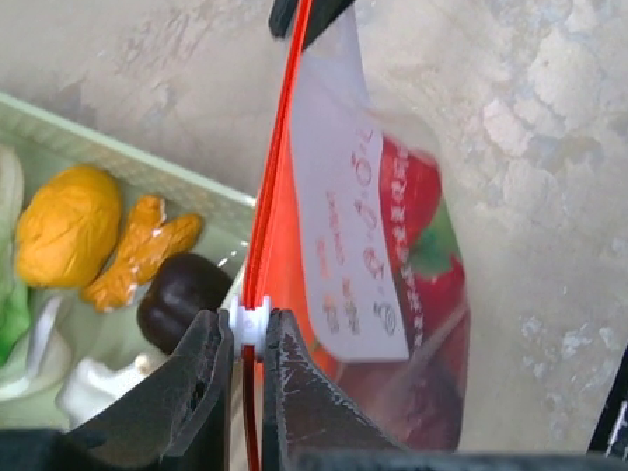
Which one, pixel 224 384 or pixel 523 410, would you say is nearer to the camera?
pixel 224 384

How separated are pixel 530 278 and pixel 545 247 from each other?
0.022 m

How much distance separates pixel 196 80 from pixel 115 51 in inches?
3.14

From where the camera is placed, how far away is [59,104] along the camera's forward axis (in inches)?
18.57

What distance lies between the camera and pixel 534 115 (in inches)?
16.25

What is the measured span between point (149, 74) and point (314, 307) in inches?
13.75

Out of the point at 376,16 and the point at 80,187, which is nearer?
the point at 80,187

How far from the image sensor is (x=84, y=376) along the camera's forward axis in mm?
358

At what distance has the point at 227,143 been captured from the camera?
1.441 feet

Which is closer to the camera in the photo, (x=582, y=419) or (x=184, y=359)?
(x=184, y=359)

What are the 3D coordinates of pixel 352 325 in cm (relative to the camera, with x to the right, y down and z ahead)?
(1.2, 2.8, 19.2)

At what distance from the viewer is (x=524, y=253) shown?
387mm

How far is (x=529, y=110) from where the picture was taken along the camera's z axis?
1.361 feet

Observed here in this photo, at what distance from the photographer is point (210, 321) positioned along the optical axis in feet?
0.423

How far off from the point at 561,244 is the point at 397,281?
0.678 feet

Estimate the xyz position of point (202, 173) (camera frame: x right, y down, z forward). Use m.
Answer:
(-0.082, -0.045, 0.435)

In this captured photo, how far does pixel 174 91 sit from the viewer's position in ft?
1.507

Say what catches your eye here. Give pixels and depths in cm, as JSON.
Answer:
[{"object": "white slider", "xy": [251, 323], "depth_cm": 13.3}]
